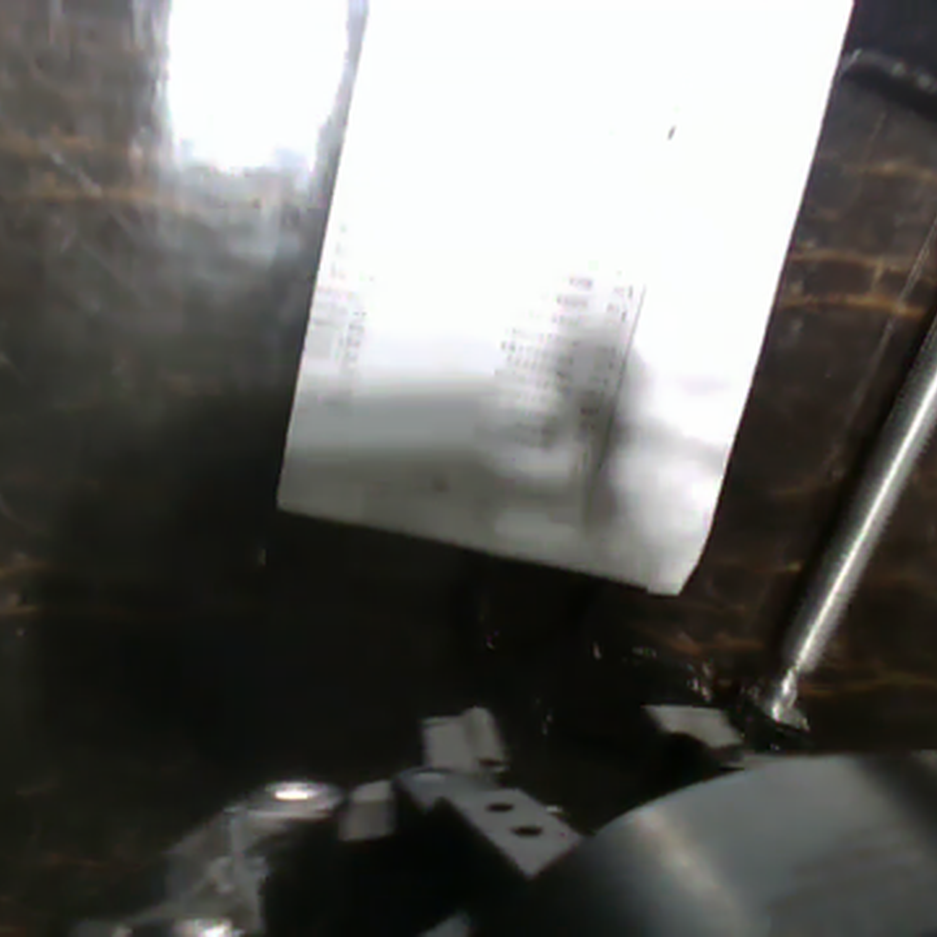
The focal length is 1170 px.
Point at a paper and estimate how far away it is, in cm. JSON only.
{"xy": [584, 141], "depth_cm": 39.2}
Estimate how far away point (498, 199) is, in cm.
39.5
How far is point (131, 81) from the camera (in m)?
0.383
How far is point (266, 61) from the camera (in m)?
0.385
